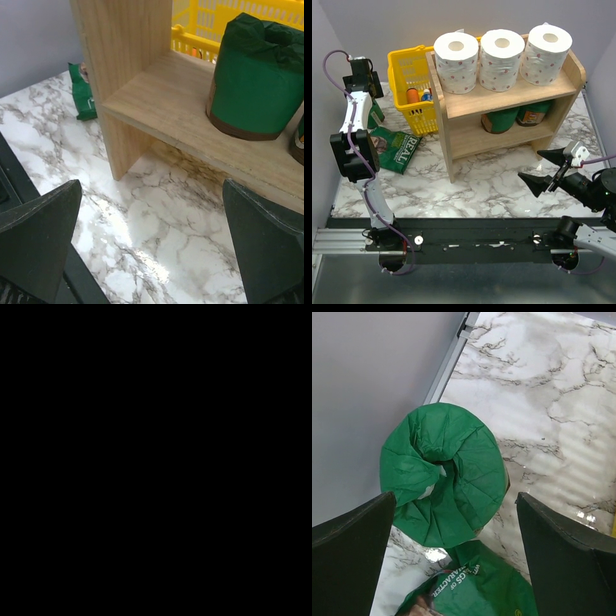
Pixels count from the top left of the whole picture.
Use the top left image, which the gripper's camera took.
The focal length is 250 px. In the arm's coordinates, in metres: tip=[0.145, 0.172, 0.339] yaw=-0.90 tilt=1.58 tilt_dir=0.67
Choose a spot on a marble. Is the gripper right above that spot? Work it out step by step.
Marble: pixel (151, 186)
Where the gripper would land: (155, 298)
Error right in the picture ≈ -0.009 m
Error up in the picture ≈ 0.212 m
Picture right, in the arm's axes = (cos(yaw), sin(yaw)) = (cos(-0.90), sin(-0.90)) = (0.622, -0.783)
Picture up, in the arm's axes = (-sin(yaw), cos(yaw)) = (0.783, 0.622)
Move = error right × picture right + error up × picture up = -0.009 × (0.622, -0.783) + 0.212 × (0.783, 0.622) = (0.160, 0.139) m
Goal = tip + move = (0.145, 0.172) + (0.160, 0.139) = (0.305, 0.311) m
Length of the move = √(0.160² + 0.139²) = 0.212 m
Lined up (within 0.02 m)? 0.212 ≥ 0.02, so no
